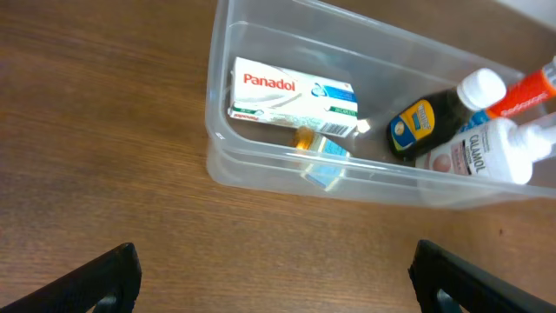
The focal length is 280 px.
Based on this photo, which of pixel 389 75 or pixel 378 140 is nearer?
pixel 389 75

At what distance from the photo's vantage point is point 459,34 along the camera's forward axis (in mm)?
483

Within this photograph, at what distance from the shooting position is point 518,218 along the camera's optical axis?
14.00 inches

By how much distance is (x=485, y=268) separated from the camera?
0.31 m

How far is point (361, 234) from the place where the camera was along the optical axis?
26.7 centimetres

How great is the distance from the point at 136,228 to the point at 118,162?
2.10 inches

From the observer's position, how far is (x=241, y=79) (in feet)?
0.80

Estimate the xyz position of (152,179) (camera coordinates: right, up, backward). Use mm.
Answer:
(-99, -18, -220)

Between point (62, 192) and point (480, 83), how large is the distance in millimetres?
328

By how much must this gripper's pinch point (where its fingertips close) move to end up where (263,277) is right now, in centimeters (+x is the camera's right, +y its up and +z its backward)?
(-1.2, -6.1, -12.7)

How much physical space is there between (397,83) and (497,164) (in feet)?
0.39

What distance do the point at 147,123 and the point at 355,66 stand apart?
196mm

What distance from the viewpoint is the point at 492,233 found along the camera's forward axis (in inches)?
12.98

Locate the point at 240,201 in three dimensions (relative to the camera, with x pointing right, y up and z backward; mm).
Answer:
(-33, -37, -238)

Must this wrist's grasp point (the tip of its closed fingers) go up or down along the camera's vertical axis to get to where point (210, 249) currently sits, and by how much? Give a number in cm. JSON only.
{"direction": "down", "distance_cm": 3.7}

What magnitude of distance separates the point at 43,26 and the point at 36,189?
0.14 meters

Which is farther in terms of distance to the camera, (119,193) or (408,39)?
(408,39)

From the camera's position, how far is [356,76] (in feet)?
0.94

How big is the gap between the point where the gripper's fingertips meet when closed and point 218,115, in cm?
8.3

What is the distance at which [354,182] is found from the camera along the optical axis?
0.21m

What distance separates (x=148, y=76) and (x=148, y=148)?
6.9cm

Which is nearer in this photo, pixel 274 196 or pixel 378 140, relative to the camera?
pixel 274 196

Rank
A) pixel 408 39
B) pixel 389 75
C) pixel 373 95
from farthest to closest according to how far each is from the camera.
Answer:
pixel 373 95
pixel 389 75
pixel 408 39

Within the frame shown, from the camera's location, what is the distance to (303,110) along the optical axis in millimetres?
254

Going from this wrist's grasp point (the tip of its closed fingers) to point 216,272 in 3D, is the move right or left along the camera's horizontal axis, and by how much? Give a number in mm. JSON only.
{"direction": "left", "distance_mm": 46}

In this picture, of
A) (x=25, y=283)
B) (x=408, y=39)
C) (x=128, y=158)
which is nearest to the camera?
(x=25, y=283)

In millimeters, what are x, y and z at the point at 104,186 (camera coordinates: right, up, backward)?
(-129, -22, -206)
